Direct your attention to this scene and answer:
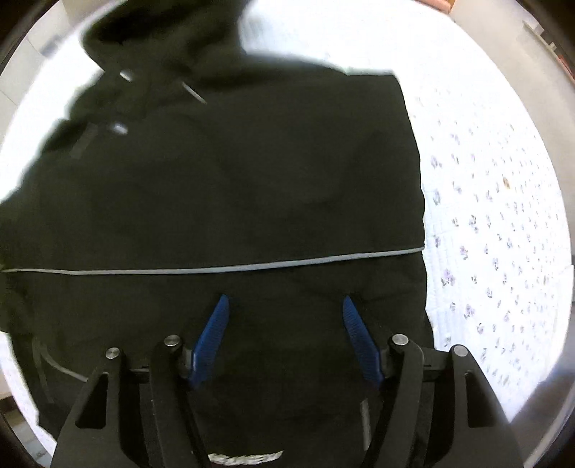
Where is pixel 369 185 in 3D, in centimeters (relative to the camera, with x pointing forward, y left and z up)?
(12.5, -5.2, 3.3)

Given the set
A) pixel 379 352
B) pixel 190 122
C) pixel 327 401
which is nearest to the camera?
pixel 379 352

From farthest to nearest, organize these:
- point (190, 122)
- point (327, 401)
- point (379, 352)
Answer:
1. point (190, 122)
2. point (327, 401)
3. point (379, 352)

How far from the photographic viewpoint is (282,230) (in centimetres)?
12.6

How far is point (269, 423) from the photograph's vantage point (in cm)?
10.6

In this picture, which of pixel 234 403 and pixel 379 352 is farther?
pixel 234 403

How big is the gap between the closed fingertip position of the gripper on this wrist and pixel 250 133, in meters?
0.11

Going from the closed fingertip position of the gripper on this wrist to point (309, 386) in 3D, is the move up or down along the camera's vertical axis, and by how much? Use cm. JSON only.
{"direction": "down", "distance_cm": 5.1}

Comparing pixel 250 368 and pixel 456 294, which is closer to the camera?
pixel 250 368

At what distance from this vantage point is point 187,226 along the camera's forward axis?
130 mm

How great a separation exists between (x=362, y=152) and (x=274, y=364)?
0.14 m

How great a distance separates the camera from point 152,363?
0.181 feet

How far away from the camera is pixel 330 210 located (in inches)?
4.90

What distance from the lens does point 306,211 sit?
0.410 feet

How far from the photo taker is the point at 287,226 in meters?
0.13

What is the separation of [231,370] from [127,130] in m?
0.21

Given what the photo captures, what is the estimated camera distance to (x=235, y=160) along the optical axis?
0.13m

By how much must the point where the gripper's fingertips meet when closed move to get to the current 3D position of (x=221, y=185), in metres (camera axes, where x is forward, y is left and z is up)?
(0.002, 0.041, 0.071)

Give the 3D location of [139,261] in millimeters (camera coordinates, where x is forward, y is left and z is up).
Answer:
(128, 102, -15)

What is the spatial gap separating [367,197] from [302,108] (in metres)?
0.08

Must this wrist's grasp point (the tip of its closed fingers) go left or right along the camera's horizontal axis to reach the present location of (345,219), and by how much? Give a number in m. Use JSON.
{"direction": "right", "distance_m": 0.034}

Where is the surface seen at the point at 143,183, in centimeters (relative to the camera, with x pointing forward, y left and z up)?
(13.4, 10.5, 4.2)

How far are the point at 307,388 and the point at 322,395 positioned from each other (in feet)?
0.04

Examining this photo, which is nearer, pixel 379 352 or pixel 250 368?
pixel 379 352

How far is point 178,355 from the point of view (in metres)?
0.06

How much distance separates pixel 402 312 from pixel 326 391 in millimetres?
66

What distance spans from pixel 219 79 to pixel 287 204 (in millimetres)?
133
